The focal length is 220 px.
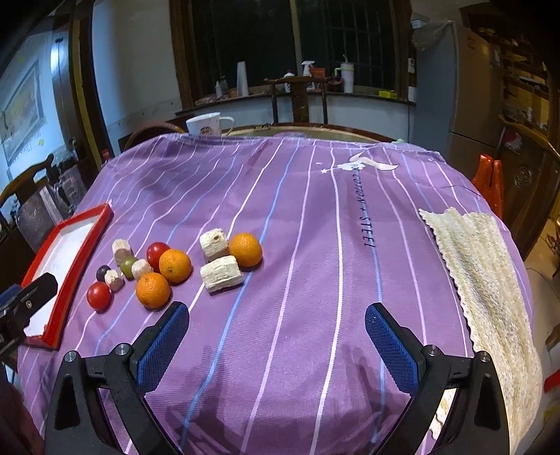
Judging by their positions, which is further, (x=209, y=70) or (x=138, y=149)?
(x=209, y=70)

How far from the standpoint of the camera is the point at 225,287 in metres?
0.202

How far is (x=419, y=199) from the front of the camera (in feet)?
0.980

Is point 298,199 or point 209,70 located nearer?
point 298,199

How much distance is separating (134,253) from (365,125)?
1.703 m

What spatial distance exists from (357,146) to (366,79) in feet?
4.562

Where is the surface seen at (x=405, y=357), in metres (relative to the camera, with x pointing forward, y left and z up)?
(0.063, -0.049, -0.044)

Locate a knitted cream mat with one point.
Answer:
(490, 280)

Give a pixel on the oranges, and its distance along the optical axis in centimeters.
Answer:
[152,289], 17.4 centimeters

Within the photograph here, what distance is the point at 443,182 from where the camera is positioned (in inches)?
12.98

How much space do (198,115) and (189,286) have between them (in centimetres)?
163.7

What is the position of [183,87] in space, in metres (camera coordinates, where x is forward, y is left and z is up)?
(1.205, 0.701, 1.164)

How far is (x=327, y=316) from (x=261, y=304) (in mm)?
59

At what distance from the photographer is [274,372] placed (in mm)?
138

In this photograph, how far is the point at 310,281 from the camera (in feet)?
0.647

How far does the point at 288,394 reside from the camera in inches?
4.87

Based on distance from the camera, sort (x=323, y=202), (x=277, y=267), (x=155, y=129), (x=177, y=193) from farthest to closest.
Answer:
1. (x=155, y=129)
2. (x=177, y=193)
3. (x=323, y=202)
4. (x=277, y=267)

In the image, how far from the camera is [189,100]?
4.203ft

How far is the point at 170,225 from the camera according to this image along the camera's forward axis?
285 millimetres
